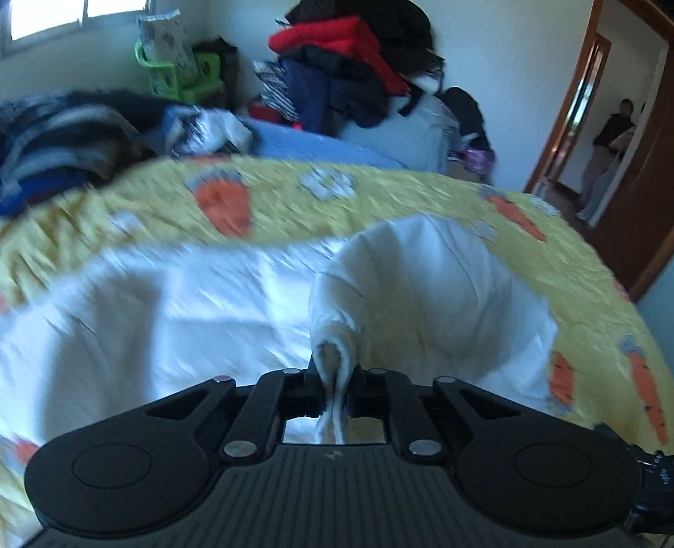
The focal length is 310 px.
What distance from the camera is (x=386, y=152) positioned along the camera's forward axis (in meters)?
1.42

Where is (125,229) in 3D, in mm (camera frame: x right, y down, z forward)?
(-268, -66, 338)

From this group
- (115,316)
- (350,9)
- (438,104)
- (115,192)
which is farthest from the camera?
(438,104)

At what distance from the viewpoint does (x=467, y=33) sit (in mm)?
1269

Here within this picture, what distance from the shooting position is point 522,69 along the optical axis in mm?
1299

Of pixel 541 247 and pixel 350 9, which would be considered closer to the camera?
pixel 541 247

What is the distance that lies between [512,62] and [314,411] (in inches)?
81.66

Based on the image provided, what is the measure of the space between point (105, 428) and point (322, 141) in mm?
662

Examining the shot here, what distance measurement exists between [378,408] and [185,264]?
260 mm

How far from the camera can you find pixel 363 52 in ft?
3.56

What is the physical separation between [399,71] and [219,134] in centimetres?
113.7

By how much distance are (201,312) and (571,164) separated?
390.8 centimetres

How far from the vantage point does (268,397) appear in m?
0.08

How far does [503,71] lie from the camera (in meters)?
1.35

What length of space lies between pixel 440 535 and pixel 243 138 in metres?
0.68

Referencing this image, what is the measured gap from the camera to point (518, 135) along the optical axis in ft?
5.20

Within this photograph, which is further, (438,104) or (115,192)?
(438,104)

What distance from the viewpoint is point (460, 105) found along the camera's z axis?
4.840 feet

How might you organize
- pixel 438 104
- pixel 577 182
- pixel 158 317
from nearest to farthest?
pixel 158 317
pixel 438 104
pixel 577 182

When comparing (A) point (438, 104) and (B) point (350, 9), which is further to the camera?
(A) point (438, 104)

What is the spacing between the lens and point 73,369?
157 millimetres

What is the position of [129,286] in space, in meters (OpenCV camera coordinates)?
(-0.186, 0.005, 0.244)

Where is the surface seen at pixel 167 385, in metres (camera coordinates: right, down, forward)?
(-0.136, 0.086, 0.221)
